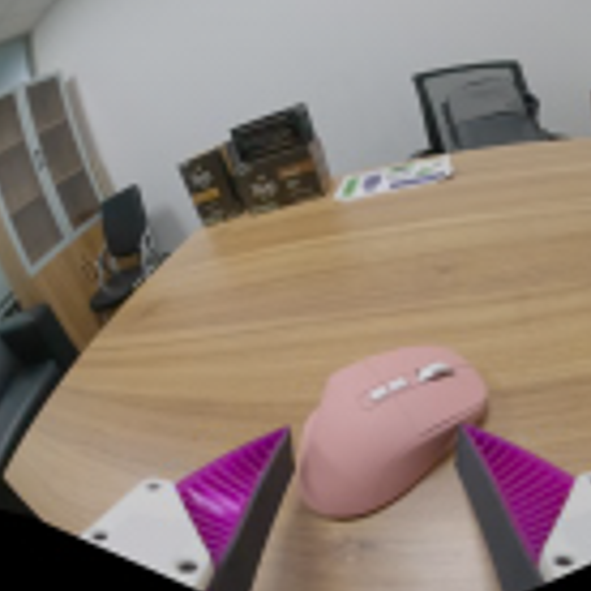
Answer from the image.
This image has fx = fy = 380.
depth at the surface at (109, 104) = 199.9 centimetres
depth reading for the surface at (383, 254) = 39.9 centimetres
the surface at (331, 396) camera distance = 20.7 centimetres
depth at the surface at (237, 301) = 43.2 centimetres
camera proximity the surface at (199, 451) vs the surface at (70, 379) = the surface at (199, 451)
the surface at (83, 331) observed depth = 201.8 centimetres
